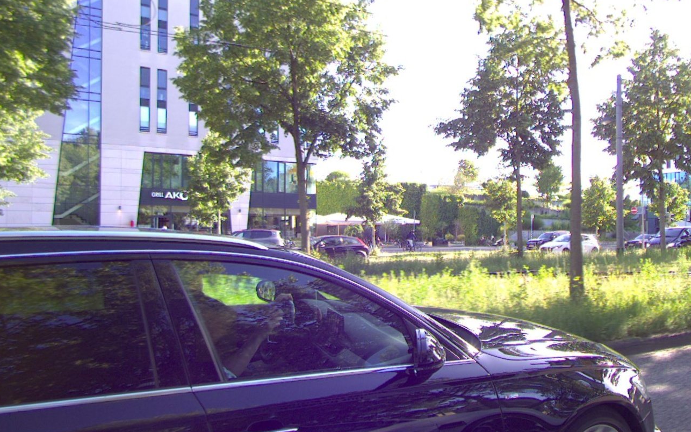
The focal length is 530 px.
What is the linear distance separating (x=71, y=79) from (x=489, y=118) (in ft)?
45.4

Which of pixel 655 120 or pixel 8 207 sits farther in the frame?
pixel 8 207

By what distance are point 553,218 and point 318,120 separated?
4954 centimetres

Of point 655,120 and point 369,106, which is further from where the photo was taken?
point 655,120

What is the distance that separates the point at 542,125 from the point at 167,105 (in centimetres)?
2846

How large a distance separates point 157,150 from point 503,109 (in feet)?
92.9

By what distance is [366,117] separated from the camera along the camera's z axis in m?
18.5

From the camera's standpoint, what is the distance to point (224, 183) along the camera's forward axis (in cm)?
2767

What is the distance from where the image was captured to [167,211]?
131 feet

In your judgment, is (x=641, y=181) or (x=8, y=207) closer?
(x=641, y=181)

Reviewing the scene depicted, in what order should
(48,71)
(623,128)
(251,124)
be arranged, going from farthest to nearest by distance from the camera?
(623,128), (251,124), (48,71)

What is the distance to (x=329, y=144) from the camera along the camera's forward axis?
1913 centimetres

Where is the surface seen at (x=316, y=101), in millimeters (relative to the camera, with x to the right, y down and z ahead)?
(-957, -3706, 18040)

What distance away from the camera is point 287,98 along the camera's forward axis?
57.5ft

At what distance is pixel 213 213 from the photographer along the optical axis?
1117 inches

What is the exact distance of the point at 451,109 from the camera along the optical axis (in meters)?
20.0

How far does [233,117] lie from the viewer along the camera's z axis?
52.5 feet

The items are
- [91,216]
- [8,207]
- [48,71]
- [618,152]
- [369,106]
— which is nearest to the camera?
[48,71]

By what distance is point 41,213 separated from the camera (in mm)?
36365

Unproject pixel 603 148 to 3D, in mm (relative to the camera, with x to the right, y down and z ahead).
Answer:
(13981, -3530, 27725)

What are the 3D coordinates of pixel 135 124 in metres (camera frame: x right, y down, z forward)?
(-14.85, -6.28, 38.97)

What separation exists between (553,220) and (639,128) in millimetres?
33308

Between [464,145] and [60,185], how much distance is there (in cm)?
2905
